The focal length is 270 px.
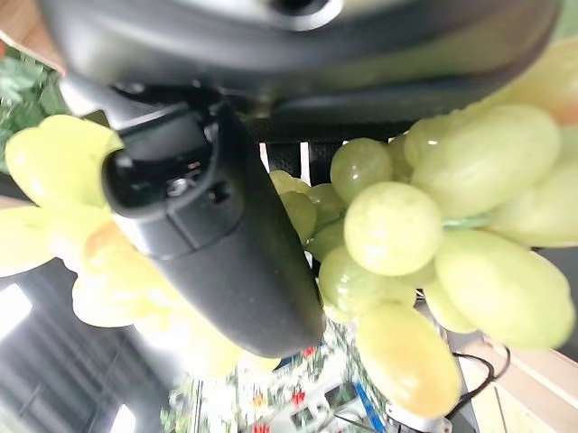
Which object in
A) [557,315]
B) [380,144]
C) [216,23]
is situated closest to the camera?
[216,23]

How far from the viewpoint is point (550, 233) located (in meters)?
0.075

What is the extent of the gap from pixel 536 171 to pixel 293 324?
7.7cm

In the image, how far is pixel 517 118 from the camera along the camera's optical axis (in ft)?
0.217

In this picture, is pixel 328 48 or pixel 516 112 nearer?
pixel 328 48

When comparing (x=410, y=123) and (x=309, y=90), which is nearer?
(x=309, y=90)

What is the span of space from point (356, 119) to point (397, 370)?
6.9 centimetres

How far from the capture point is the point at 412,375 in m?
0.076

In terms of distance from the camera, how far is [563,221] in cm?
7.2

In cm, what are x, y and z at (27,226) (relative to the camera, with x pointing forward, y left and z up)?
(8.7, 8.4, -0.1)

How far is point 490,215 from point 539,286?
0.92 inches

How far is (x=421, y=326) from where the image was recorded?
86mm

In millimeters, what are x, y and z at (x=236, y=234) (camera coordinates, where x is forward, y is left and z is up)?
(63, 12, -2)

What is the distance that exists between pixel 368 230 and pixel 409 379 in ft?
0.143

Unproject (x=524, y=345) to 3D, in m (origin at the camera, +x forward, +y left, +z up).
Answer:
(0.073, -0.063, -0.033)

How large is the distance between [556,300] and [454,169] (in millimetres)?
41

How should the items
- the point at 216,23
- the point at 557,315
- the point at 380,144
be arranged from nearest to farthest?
the point at 216,23 < the point at 557,315 < the point at 380,144

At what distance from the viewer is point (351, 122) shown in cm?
7.0

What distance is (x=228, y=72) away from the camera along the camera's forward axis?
0.168ft

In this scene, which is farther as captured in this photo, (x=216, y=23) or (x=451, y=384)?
(x=451, y=384)

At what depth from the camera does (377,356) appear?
81 mm

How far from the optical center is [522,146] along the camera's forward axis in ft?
0.215

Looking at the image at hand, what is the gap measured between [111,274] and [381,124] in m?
0.091
